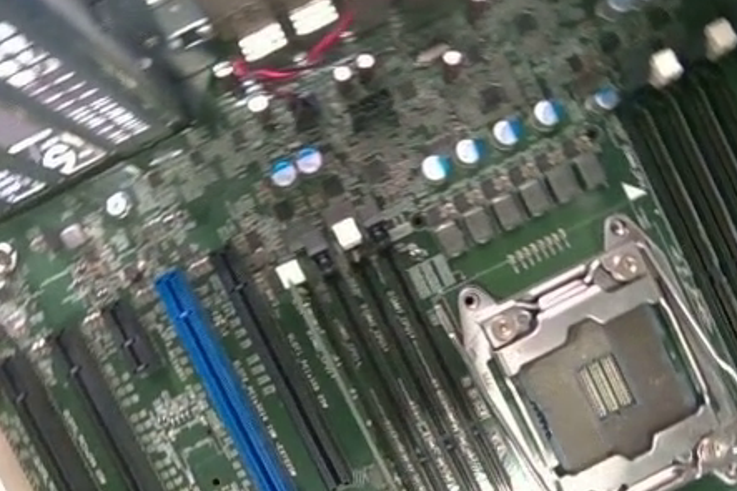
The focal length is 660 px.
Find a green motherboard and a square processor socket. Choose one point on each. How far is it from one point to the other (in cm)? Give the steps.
Green motherboard: pixel (320, 232), depth ≈ 20.7 cm
Square processor socket: pixel (601, 375), depth ≈ 22.5 cm
Difference in the image plane ≈ 10.5 cm
Depth difference = 22.5 − 20.7 = 1.8 cm
Total distance = √(difference in the image plane² + depth difference²) = √(10.5² + 1.8²) = 10.7 cm
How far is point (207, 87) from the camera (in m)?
0.221
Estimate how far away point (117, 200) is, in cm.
22.1
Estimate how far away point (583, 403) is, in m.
0.225
